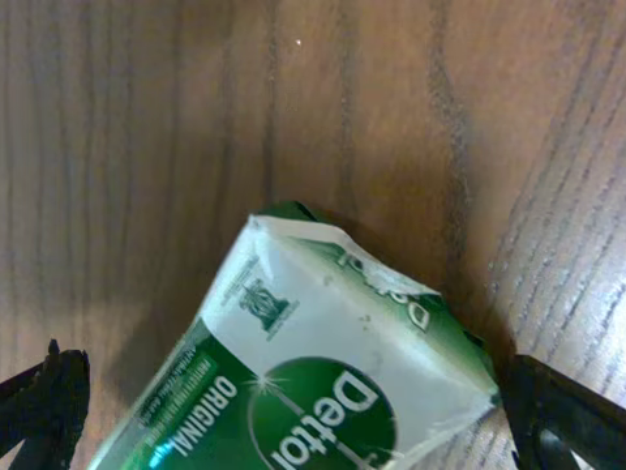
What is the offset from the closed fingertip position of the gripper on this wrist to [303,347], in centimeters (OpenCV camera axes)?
(0.2, -1.4, -1.7)

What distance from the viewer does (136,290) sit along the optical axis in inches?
4.57

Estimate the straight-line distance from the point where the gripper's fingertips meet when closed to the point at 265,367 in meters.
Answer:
0.019

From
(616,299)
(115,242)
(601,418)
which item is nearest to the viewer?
(601,418)

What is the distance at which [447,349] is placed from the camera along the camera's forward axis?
0.078 m

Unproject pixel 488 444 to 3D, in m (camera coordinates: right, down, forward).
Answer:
(0.042, 0.050, 0.102)

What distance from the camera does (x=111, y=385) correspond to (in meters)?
0.125

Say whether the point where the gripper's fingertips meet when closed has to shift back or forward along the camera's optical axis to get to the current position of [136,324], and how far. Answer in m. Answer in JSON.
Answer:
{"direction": "forward", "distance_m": 0.024}

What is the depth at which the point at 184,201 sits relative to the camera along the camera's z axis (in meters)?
0.107

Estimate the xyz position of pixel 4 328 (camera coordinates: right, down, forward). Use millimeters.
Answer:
(-99, 30, 131)

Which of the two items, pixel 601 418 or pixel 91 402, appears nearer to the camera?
pixel 601 418

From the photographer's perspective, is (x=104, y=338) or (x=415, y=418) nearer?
(x=415, y=418)

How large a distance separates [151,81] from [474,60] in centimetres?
7.4

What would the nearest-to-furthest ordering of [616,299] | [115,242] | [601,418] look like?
[601,418], [616,299], [115,242]

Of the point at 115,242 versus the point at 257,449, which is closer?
the point at 257,449

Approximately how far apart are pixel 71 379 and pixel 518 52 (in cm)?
11.5

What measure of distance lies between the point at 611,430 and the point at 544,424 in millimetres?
18

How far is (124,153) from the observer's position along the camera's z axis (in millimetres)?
108

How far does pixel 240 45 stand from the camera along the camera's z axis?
0.315 ft

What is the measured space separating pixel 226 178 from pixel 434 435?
0.071 meters

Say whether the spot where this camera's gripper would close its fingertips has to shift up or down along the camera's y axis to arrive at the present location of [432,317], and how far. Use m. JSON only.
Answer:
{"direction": "up", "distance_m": 0.018}

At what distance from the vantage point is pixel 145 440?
0.288 ft

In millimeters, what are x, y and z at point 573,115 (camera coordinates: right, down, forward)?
(51, -24, 85)

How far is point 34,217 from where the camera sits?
4.69 inches

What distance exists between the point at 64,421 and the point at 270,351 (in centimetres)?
4.7

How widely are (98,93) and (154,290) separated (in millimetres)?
54

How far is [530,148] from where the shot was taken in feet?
0.287
